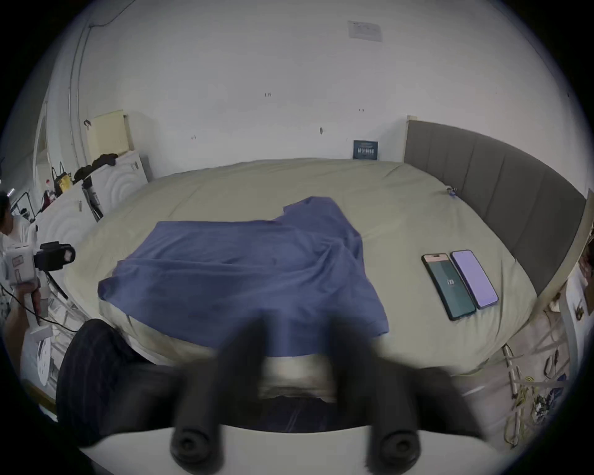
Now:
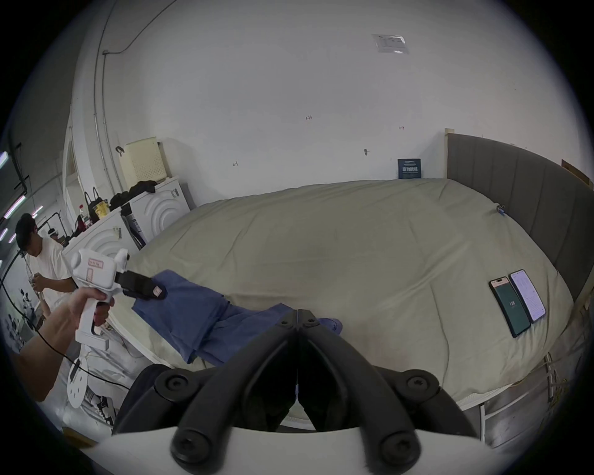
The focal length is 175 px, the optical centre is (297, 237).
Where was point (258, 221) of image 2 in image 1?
[202, 190]
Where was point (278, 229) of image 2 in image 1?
[216, 197]
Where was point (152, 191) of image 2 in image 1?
[113, 164]
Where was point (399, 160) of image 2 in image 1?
[355, 142]
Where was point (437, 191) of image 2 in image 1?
[386, 171]
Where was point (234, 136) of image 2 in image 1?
[195, 109]
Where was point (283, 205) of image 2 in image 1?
[229, 177]
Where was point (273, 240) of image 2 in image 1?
[208, 206]
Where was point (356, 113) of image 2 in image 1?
[316, 93]
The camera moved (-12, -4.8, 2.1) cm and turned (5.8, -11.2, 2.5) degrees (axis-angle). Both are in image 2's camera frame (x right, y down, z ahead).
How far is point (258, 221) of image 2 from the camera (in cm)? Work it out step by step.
In image 1: (202, 190)
Lens distortion: too large to triangulate
Depth ≈ 79.0 cm
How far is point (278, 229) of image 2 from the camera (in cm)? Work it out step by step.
In image 1: (216, 197)
Lens distortion: too large to triangulate
Depth ≈ 67.3 cm
